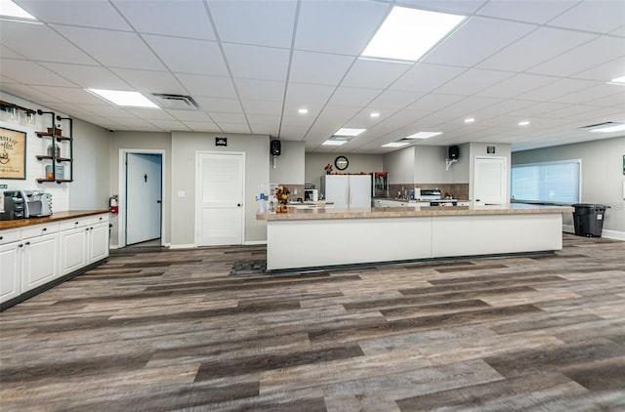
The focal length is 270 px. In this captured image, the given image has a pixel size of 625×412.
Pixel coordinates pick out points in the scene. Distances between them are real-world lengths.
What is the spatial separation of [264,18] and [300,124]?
325 cm

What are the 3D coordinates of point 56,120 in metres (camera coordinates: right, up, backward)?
(-4.10, 1.37, -4.39)

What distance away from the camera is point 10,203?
10.4 feet

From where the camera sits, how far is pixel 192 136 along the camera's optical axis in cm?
588

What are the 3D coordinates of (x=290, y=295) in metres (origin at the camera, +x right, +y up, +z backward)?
(-0.25, -1.03, -3.17)

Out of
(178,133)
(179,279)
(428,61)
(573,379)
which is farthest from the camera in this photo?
(178,133)

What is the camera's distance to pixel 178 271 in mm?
4133

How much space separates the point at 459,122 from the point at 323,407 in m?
5.29

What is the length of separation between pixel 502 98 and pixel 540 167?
6332mm

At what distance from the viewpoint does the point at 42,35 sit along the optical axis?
7.51 ft

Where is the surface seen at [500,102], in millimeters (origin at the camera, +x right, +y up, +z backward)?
(2745, 1519, -4008)

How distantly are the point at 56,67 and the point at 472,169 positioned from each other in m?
8.22

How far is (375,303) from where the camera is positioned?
2928 mm

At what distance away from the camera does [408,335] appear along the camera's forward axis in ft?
7.50

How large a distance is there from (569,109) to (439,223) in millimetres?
2682

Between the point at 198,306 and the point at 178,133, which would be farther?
the point at 178,133

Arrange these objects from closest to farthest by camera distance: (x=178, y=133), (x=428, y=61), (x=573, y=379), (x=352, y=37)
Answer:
(x=573, y=379) < (x=352, y=37) < (x=428, y=61) < (x=178, y=133)

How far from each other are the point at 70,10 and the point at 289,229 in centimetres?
304

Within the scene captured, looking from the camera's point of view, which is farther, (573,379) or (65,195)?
(65,195)

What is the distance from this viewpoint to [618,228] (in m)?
6.70

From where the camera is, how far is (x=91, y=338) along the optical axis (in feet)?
7.43

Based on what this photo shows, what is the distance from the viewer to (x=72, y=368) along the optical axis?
6.14 ft

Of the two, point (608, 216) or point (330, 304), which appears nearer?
point (330, 304)
